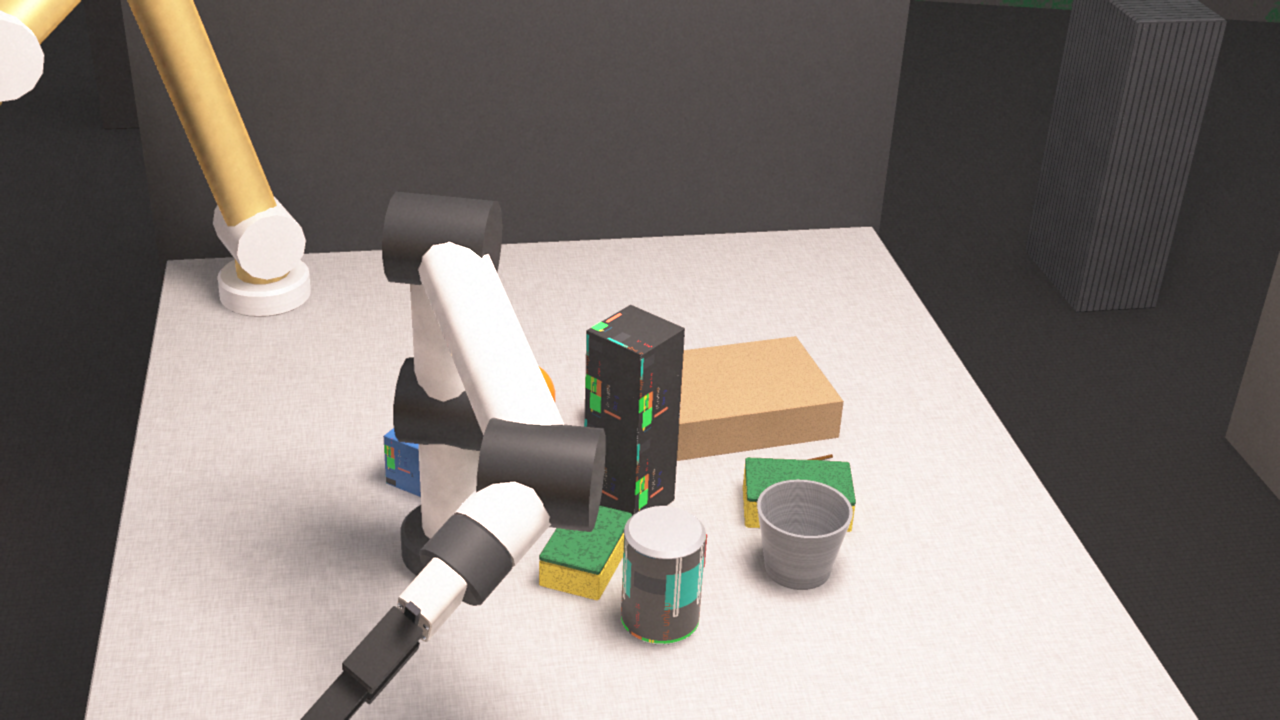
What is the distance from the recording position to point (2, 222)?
3355 millimetres

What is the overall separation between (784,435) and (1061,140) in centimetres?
177.9

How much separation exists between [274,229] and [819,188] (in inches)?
29.29

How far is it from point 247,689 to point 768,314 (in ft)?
2.801

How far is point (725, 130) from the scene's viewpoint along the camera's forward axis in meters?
2.030

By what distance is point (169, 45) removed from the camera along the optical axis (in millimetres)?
1673

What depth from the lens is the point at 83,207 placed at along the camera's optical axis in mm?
3431

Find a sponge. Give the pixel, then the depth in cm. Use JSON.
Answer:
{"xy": [584, 556], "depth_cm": 144.8}

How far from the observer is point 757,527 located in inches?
61.16

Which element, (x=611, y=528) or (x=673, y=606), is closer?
(x=673, y=606)

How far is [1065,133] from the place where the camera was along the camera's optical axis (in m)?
3.183

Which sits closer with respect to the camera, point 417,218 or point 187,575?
point 417,218

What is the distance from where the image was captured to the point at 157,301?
10.135 ft

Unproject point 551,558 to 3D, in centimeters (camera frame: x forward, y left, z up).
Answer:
(144.4, 8.4, -18.8)

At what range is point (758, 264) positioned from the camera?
6.696 ft

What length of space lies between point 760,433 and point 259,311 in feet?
2.126

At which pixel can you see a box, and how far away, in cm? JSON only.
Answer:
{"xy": [635, 405], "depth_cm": 146.7}

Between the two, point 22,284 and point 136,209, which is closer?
point 22,284

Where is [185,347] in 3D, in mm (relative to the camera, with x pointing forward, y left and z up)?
(1810, 541, 15)
